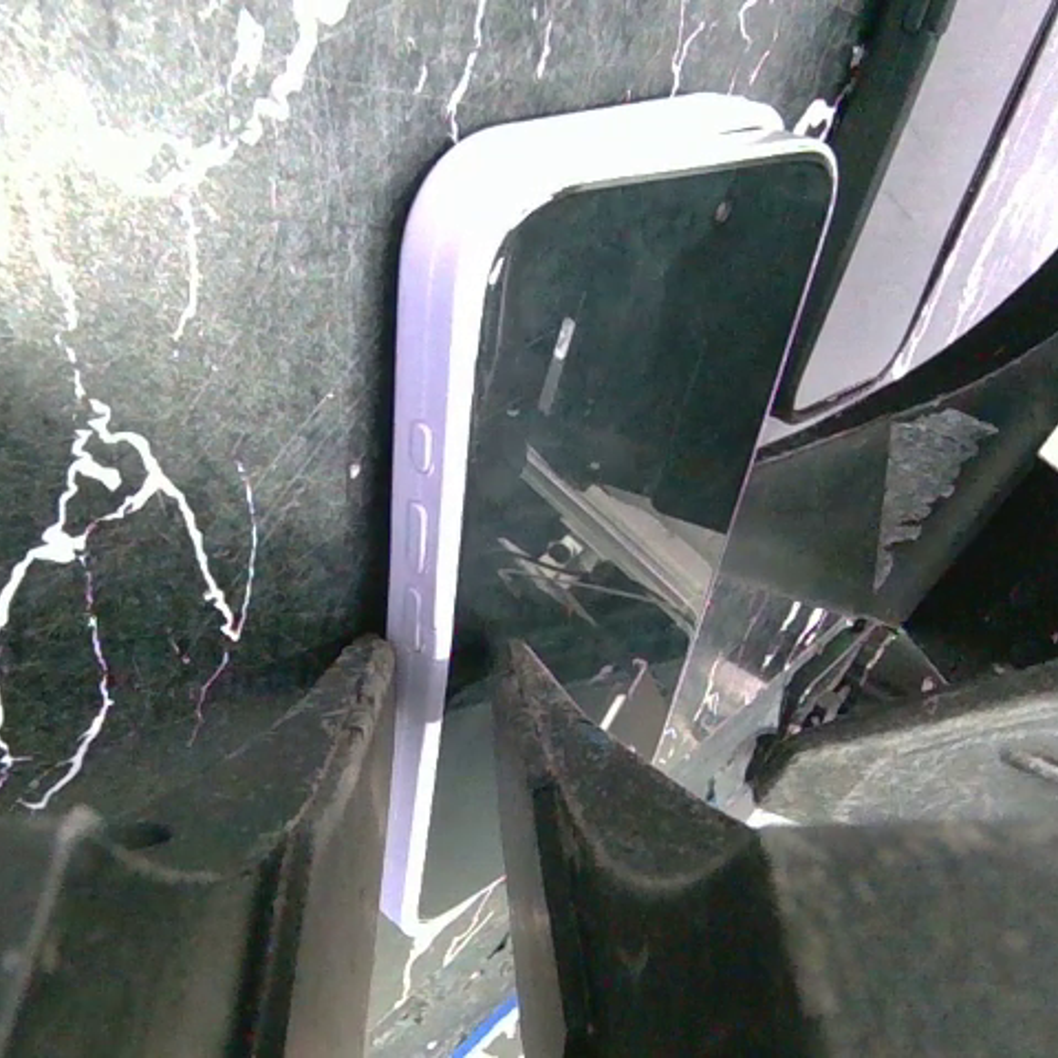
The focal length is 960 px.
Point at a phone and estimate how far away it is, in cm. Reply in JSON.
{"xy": [618, 225], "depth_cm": 11.7}
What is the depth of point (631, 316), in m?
0.13
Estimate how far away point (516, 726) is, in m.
0.11
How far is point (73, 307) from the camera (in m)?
0.09
